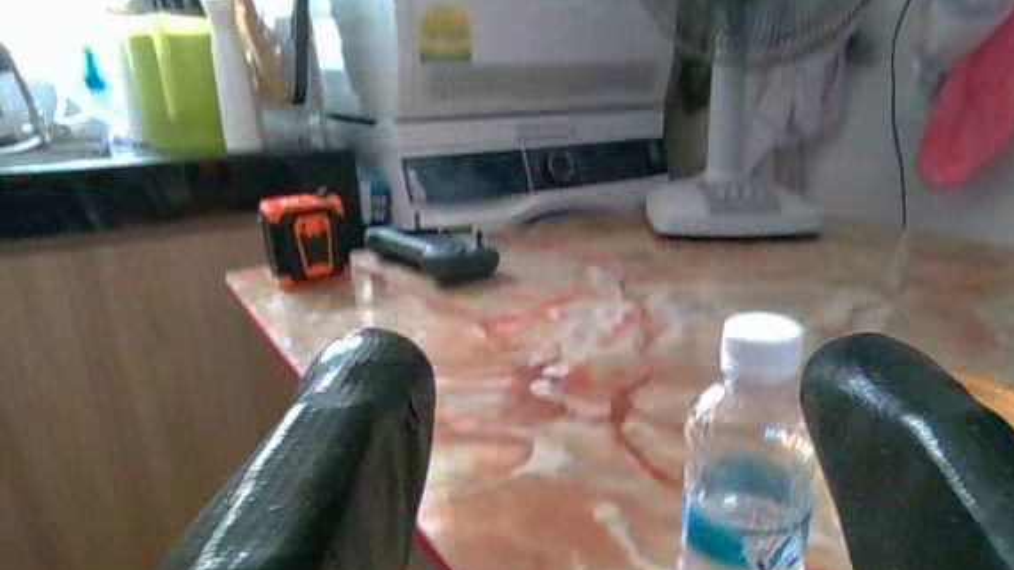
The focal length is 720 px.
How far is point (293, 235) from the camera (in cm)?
79.0
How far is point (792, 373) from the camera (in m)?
0.27
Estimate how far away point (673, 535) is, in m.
0.38
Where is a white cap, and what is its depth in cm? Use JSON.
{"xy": [764, 341], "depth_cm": 26.8}
